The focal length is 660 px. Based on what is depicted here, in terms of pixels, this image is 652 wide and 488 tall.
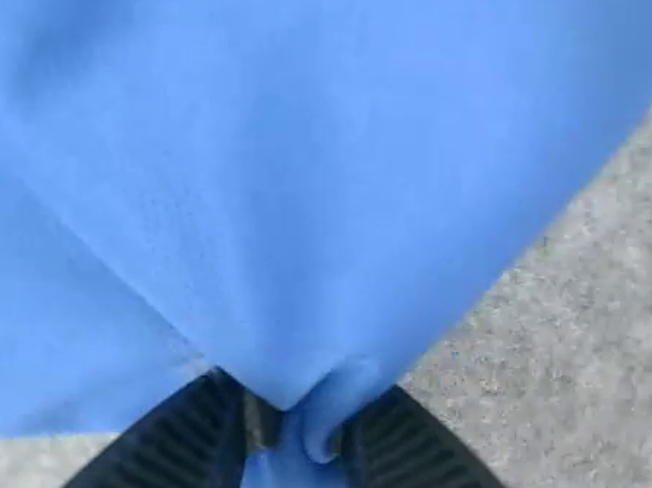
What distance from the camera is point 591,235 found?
154 millimetres

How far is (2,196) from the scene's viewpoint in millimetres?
127

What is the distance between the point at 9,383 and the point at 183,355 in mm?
36

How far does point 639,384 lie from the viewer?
170 mm

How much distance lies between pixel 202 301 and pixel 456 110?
61 millimetres

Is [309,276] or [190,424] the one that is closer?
[190,424]

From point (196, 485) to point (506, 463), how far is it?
10.9 centimetres

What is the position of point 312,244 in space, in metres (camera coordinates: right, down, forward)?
(-0.003, 0.000, 0.127)

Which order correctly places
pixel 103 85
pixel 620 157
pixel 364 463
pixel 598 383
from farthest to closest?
pixel 598 383
pixel 620 157
pixel 103 85
pixel 364 463

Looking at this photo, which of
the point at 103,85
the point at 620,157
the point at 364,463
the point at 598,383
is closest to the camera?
the point at 364,463

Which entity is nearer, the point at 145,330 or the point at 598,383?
the point at 145,330

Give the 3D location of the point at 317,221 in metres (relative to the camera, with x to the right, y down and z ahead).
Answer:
(-0.002, -0.004, 0.127)

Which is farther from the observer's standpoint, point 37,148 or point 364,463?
point 37,148

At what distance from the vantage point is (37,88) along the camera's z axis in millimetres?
120

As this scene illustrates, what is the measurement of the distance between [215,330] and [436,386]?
0.208 feet

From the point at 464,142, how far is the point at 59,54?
75 mm

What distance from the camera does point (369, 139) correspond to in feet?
0.41

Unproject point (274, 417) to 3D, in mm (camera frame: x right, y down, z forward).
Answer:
(-10, 33, 125)

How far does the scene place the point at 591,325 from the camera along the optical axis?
0.534 feet

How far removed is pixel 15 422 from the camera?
14.1 cm

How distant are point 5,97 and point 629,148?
0.13 m

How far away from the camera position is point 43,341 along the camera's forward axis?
13.5 centimetres

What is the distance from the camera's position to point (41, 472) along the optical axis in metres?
0.16
